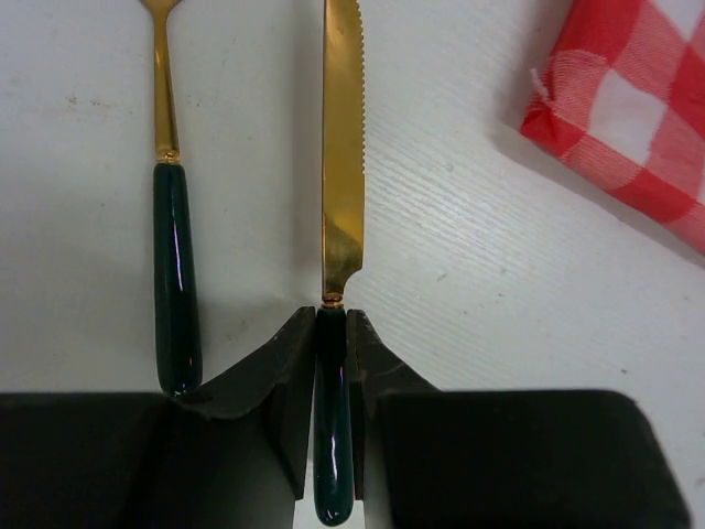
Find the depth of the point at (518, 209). The camera is 18.4 centimetres from the point at (518, 209).
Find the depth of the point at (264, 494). The camera is 6.5 centimetres from the point at (264, 494).
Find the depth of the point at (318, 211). The camera is 16.3 centimetres from the point at (318, 211).
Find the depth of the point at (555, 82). The camera is 15.7 centimetres from the point at (555, 82).
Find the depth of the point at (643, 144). The camera is 16.7 centimetres from the point at (643, 144).
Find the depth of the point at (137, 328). The camera is 15.3 centimetres from the point at (137, 328).
